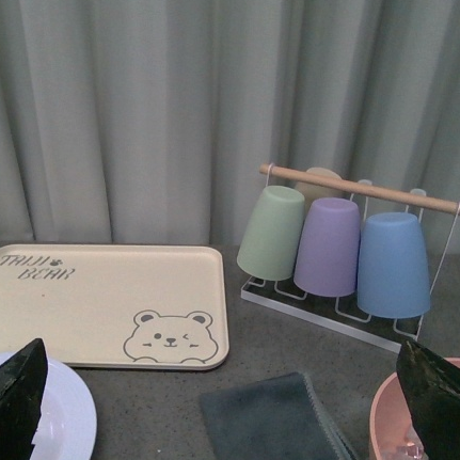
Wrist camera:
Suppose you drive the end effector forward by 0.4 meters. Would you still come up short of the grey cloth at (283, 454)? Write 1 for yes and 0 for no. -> 0
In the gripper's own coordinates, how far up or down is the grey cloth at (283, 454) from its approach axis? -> 0.285 meters down.
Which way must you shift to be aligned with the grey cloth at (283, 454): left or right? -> Right.
